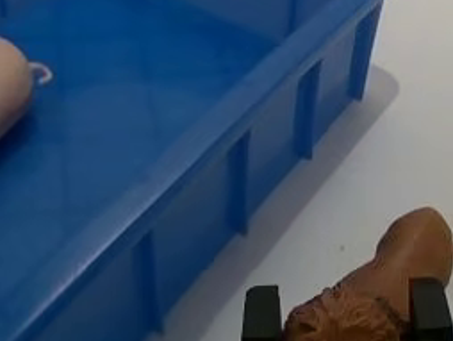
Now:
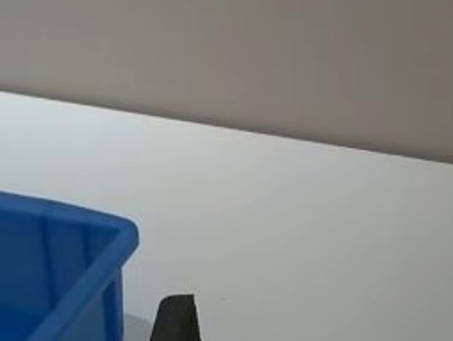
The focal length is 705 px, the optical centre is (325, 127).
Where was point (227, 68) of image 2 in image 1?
out of view
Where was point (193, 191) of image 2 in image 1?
out of view
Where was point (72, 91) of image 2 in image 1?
out of view
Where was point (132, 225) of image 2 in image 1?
out of view
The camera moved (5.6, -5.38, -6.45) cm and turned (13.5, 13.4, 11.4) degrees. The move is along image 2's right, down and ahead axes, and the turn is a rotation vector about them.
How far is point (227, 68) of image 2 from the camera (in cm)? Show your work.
Match in image 1: out of view, so can't triangulate
Estimated depth ≈ 60.0 cm
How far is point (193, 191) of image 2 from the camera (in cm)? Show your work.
Match in image 1: out of view, so can't triangulate
Estimated depth ≈ 51.6 cm
